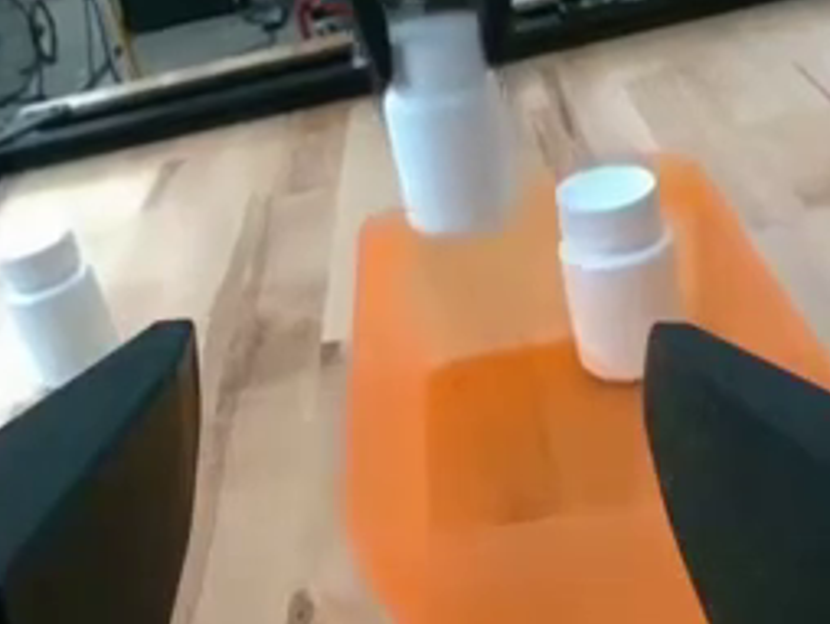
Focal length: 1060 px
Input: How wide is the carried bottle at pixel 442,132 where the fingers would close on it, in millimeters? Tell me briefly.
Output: Looks like 39 mm.
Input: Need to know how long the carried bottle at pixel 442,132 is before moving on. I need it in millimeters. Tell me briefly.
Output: About 77 mm.
